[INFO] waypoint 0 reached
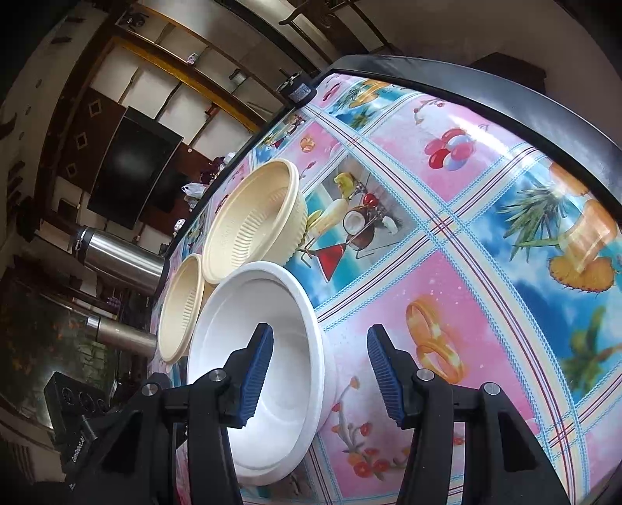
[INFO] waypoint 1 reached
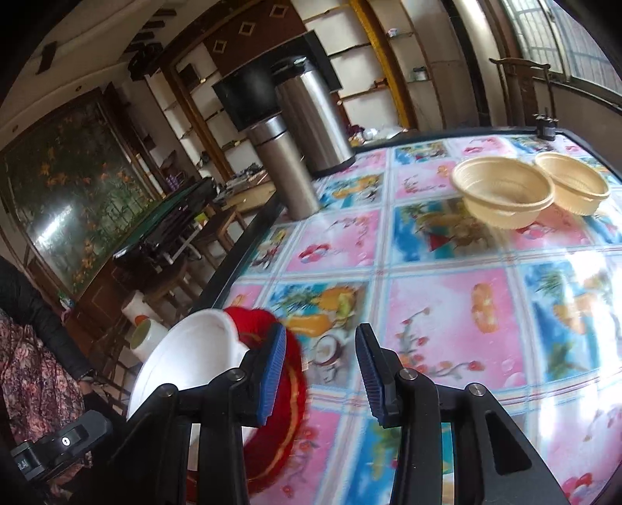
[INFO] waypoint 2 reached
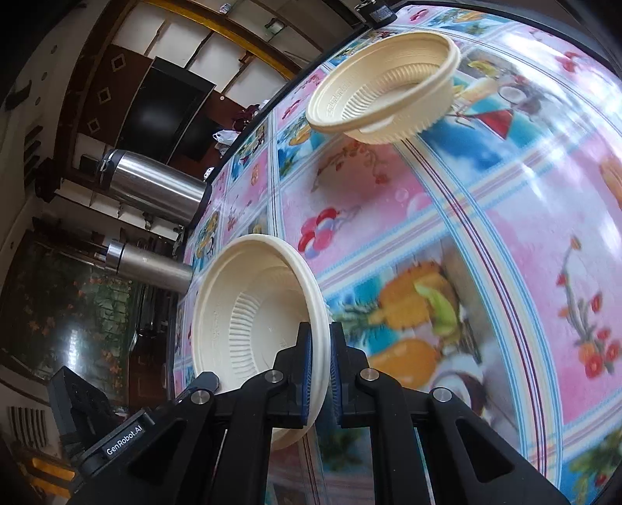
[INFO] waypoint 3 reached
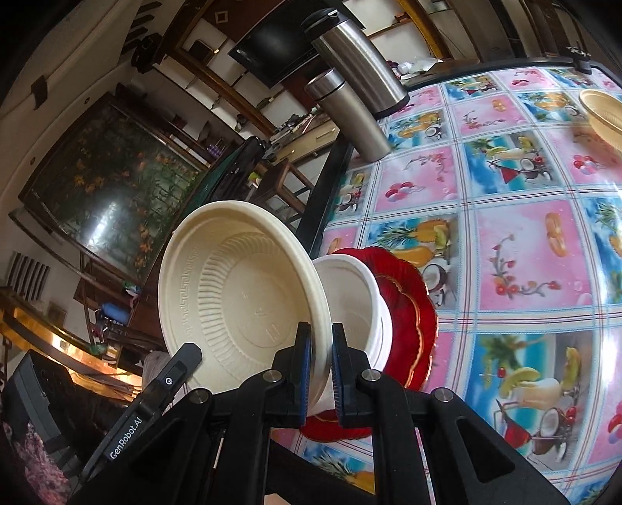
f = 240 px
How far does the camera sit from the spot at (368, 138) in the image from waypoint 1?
194.4 centimeters or so.

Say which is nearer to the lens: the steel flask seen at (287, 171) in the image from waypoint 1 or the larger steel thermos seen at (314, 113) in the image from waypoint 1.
I'd say the steel flask.

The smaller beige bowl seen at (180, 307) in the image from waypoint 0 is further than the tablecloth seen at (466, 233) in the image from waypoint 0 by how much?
19.0 centimeters.

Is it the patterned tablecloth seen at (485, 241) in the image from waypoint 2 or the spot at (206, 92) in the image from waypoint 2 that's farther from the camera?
I think the spot at (206, 92) in the image from waypoint 2.

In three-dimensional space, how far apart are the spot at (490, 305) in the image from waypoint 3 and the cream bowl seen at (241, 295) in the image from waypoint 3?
Roughly 21.6 centimeters.

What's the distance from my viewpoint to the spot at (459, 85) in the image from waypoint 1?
I'd estimate 132.0 centimeters.

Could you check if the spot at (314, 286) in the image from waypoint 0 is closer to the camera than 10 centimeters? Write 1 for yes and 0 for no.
0

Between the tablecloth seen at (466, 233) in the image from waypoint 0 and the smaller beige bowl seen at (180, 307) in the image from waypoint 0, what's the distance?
I'd say 35.3 centimeters.

